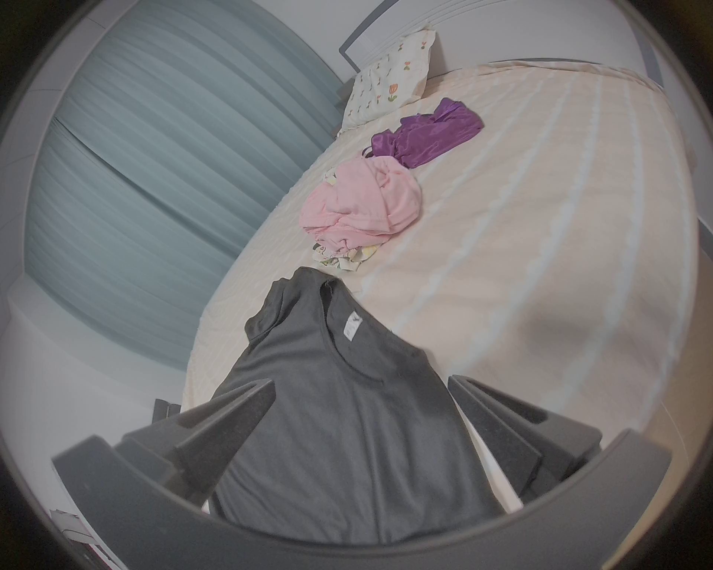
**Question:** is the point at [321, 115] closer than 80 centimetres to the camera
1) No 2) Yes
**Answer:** 1) No

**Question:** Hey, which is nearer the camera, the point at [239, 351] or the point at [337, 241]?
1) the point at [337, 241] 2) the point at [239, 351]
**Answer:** 1) the point at [337, 241]

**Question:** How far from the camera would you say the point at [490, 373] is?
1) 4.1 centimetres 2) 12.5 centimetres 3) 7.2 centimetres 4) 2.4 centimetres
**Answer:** 2) 12.5 centimetres

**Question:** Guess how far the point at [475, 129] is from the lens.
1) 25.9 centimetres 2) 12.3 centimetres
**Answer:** 1) 25.9 centimetres

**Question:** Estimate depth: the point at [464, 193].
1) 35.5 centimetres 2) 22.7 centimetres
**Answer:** 2) 22.7 centimetres

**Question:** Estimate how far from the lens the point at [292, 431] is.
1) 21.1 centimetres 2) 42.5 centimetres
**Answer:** 1) 21.1 centimetres

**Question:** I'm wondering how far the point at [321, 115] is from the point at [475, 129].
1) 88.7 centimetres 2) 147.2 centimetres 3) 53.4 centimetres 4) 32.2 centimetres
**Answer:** 2) 147.2 centimetres

